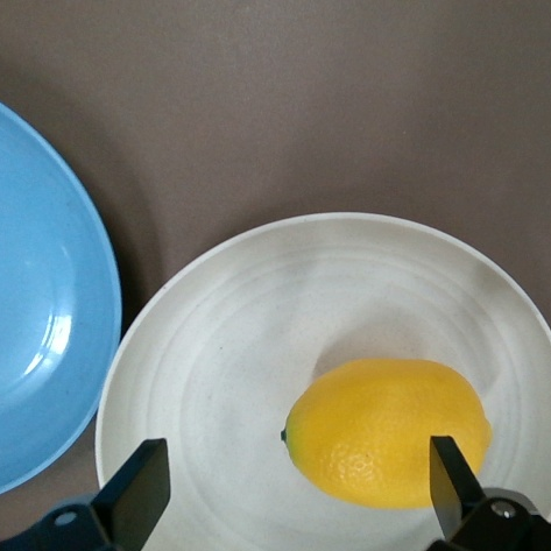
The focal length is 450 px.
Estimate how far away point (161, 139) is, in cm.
20.6
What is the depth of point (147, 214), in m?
0.21
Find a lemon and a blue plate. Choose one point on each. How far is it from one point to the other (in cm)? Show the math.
Lemon: at (358, 431), depth: about 16.8 cm
Blue plate: at (37, 308), depth: about 20.9 cm
Offset across the image: about 15.3 cm
Depth offset = 20.9 - 16.8 = 4.1 cm
Straight-line distance = sqrt(offset across the image^2 + depth offset^2) = sqrt(15.3^2 + 4.1^2) = 15.8 cm
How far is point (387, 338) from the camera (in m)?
0.22
